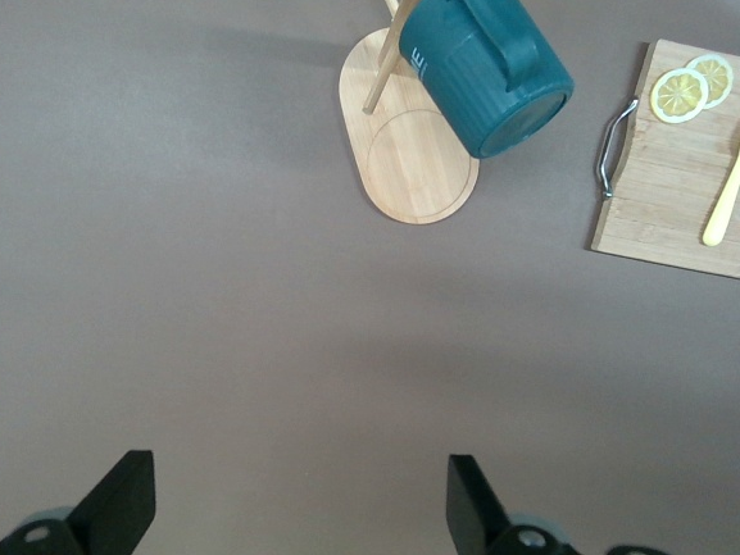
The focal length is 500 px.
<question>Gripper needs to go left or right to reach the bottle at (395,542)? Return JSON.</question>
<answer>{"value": null}</answer>
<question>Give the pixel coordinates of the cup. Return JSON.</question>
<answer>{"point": [490, 64]}</answer>
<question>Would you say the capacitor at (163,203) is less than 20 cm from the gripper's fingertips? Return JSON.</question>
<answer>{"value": null}</answer>
